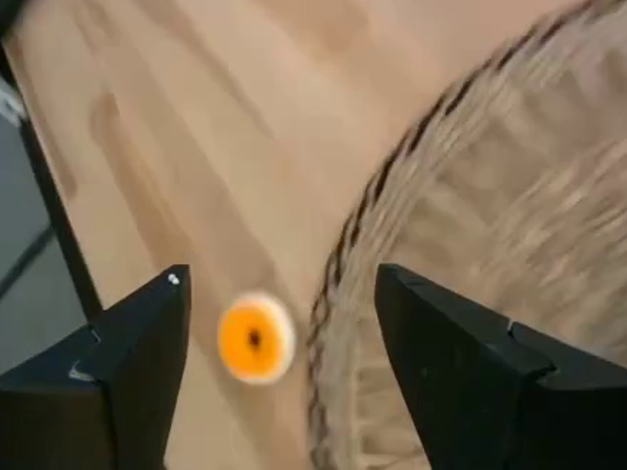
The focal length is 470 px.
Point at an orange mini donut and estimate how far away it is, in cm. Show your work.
Pixel: (256, 336)
Edges: (256, 292), (256, 383)
Span in pixels = 383 − 292 = 91 px
Actual span ≈ 5.2 cm
Depth = focal length × actual span / span in pixels = 470 × 5.2 / 91 = 26.9 cm
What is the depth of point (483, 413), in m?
0.067
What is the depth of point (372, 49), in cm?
25.1
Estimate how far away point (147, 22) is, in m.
0.361
